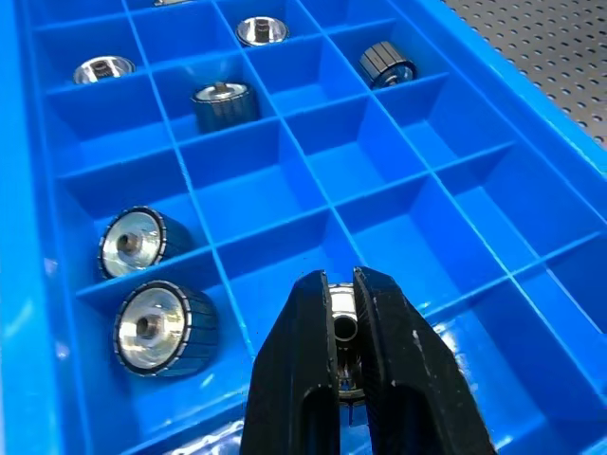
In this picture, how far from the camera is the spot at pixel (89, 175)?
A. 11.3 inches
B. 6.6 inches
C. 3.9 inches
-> B
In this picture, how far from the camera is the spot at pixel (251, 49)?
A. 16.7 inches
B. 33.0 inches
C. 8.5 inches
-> C
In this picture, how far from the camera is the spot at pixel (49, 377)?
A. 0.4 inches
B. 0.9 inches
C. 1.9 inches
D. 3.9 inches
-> D
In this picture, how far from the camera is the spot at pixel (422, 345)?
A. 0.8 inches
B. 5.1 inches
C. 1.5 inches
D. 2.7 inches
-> D
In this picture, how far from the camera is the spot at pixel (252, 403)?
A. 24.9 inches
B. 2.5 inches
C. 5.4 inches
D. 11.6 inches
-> B
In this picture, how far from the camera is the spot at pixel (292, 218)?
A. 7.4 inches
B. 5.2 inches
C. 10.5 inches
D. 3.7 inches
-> A
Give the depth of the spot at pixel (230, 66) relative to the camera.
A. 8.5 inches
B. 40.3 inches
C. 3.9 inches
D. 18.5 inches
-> A
